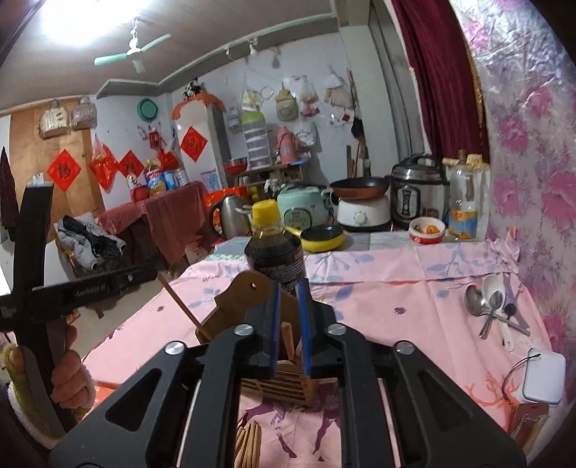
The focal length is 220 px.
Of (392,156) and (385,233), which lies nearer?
(385,233)

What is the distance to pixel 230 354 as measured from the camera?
0.067 meters

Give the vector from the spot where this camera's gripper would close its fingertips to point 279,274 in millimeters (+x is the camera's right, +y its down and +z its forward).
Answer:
(-11, 15, 128)

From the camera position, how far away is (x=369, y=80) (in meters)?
1.694

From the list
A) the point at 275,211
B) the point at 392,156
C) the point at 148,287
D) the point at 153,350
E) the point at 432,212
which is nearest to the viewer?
the point at 275,211

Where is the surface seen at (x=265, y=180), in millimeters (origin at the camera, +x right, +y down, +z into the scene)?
(-228, -509, 2208)

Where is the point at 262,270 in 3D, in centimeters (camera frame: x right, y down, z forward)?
(-3.0, 4.8, 25.9)

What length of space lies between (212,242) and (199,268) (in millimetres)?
1667

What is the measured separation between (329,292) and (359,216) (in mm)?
411

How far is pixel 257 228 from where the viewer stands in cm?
27.4

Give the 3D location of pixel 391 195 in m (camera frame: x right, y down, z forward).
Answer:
(0.418, -0.143, 0.827)

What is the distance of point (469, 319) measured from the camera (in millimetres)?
284

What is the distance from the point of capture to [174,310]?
0.506m

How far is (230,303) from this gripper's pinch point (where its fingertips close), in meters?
0.183

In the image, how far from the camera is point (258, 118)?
6.567ft

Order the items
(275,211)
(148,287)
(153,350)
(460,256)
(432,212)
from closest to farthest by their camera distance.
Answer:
(275,211) → (153,350) → (460,256) → (432,212) → (148,287)

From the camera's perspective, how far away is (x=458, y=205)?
0.531 meters

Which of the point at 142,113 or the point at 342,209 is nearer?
the point at 342,209

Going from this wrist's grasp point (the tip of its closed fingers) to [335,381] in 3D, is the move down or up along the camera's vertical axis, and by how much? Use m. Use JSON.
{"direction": "down", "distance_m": 0.191}

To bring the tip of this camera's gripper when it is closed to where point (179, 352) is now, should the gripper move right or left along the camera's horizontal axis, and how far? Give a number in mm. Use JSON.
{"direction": "left", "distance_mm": 40}

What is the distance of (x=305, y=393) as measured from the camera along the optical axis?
0.742ft

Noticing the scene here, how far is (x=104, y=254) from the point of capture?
52.06 inches

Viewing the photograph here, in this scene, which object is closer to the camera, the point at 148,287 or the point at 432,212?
the point at 432,212

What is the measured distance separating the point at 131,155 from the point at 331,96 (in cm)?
247.2

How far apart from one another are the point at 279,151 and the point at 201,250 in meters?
1.297

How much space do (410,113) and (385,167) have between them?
0.610 meters

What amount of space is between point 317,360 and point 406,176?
2.774 ft
